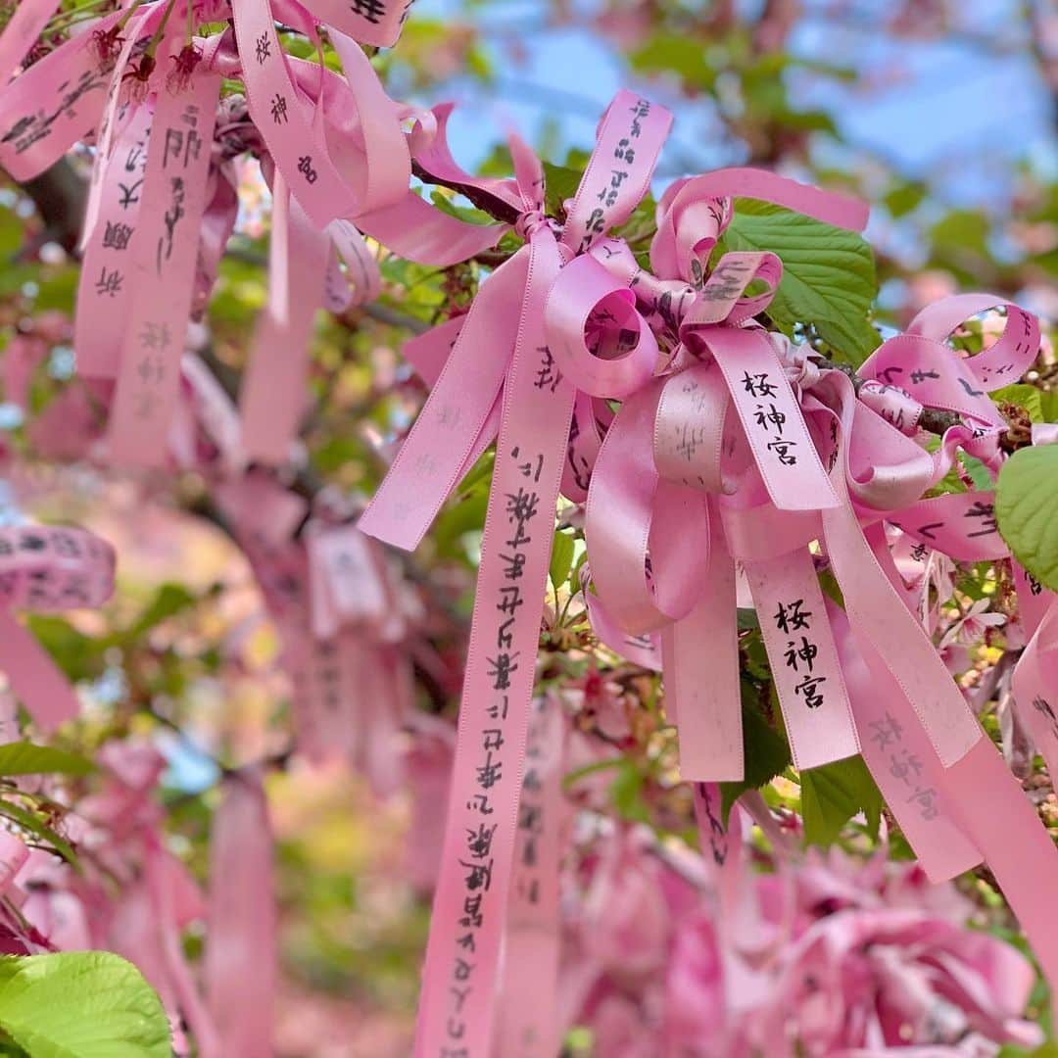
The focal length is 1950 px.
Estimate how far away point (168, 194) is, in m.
0.631
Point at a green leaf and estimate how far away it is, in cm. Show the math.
Location: (812, 273)
Edge pixels: (741, 199), (878, 343)
Size in the image = √((878 - 741)² + (343 - 199)²) = 199 px
Physical size ≈ 6.7 cm
Depth = focal length · physical size / size in the image = 1950 · 6.7 / 199 = 65.7 cm
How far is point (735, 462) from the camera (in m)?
0.579
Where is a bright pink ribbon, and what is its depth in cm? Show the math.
Location: (163, 272)
Edge pixels: (134, 462), (201, 72)
Size in the image = √((201 - 134)² + (462 - 72)²) = 396 px
Physical size ≈ 13.0 cm
Depth = focal length · physical size / size in the image = 1950 · 13.0 / 396 = 64.0 cm
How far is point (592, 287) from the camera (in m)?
0.571
